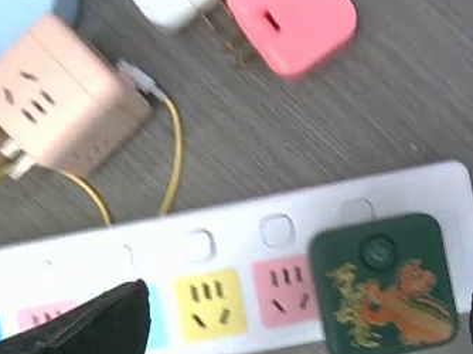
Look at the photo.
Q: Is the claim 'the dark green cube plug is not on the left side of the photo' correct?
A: yes
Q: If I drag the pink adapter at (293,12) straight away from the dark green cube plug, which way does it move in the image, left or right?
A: left
